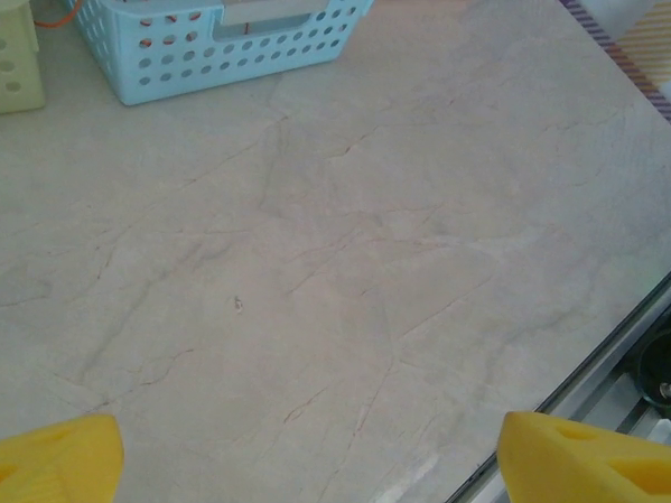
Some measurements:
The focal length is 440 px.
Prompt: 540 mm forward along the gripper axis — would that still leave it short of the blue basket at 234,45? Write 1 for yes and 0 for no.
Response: 0

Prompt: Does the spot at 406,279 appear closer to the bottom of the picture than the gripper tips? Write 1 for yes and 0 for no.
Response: 0

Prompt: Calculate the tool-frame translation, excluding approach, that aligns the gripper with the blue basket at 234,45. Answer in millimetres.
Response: 48 mm to the left; 79 mm up

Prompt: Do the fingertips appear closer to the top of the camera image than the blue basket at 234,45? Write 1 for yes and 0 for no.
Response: 0

